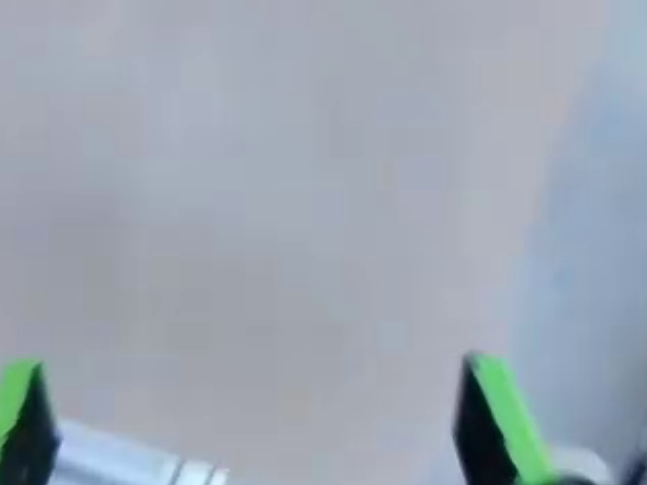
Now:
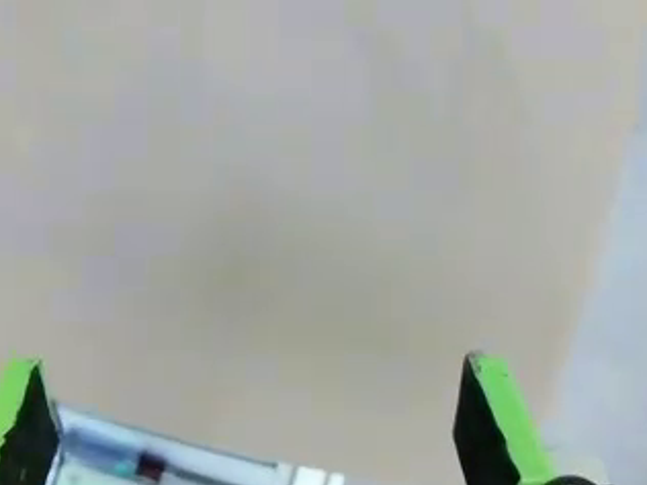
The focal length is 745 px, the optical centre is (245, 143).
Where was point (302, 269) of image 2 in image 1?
[241, 288]
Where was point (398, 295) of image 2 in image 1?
[323, 320]
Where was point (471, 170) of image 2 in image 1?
[401, 216]
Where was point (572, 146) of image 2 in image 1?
[487, 205]
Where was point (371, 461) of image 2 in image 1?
[280, 470]
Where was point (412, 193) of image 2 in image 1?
[348, 230]
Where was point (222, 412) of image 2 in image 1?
[150, 415]
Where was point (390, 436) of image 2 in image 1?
[300, 448]
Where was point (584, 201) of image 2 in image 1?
[491, 254]
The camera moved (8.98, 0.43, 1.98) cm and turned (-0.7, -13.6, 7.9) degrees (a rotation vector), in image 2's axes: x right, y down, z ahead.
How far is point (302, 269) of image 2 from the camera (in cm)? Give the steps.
Same point in image 1: (241, 288)
Lens distortion: small
With the camera's turn undone = (241, 288) rotated by (0.7, 13.6, -7.9) degrees = (440, 270)
Shift in x = 440 − 302 = 138 px
Pixels from centre = 440 − 245 = 195 px
Depth = (focal length × move right − pixels from centre × move ahead) / shift = (745 × 8.98 − 195 × 1.98) / 138 = (6690.1 − 386.1) / 138 = 6304 / 138 = 45.7 cm
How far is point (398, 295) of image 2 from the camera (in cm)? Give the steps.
Same point in image 1: (323, 320)
Lens distortion: small
With the camera's turn undone = (323, 320) rotated by (0.7, 13.6, -7.9) degrees = (534, 295)
Shift in x = 534 − 398 = 136 px
Pixels from centre = 534 − 245 = 289 px
Depth = (focal length × move right − pixels from centre × move ahead) / shift = (745 × 8.98 − 289 × 1.98) / 136 = (6690.1 − 572.22) / 136 = 6117.88 / 136 = 45.0 cm
